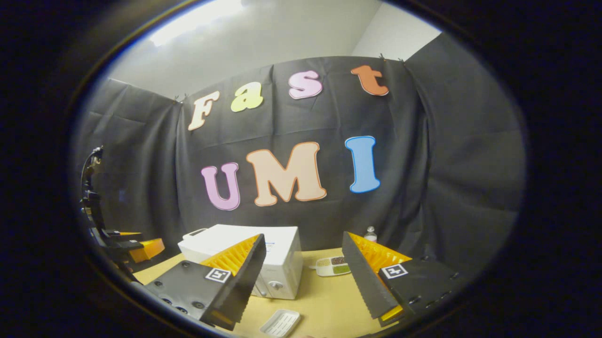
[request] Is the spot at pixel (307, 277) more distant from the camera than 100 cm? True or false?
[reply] false
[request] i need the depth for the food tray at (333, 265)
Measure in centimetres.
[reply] 52.2 cm
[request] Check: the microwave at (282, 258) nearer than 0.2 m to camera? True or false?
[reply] false
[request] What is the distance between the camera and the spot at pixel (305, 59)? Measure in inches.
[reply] 27.5 in
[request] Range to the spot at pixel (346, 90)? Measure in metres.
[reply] 0.659 m
